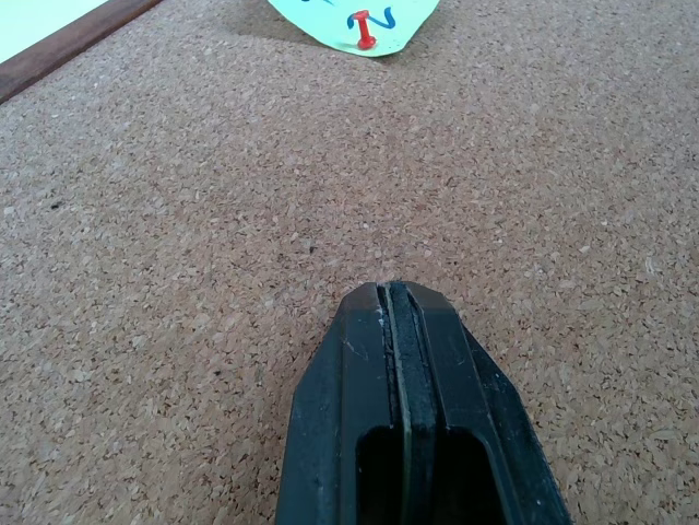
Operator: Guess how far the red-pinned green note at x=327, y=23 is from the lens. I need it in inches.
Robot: Around 7.1 inches.
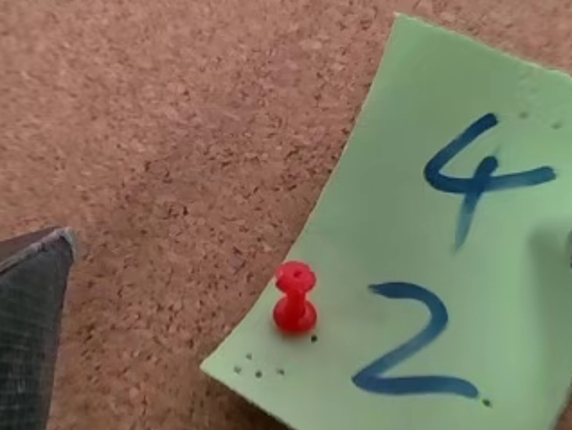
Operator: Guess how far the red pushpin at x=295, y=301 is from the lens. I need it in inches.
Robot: Around 4.8 inches.
